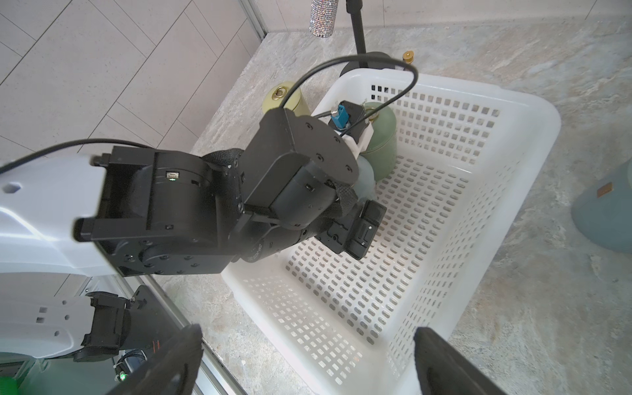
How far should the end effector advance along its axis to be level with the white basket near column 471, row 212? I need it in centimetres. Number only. 18.1
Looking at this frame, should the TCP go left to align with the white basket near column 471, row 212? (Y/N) N.
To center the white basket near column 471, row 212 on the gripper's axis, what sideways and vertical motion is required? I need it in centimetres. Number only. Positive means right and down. 20.1, 3.9
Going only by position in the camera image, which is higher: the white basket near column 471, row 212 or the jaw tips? The white basket near column 471, row 212.
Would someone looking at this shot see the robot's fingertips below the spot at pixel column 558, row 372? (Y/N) N.
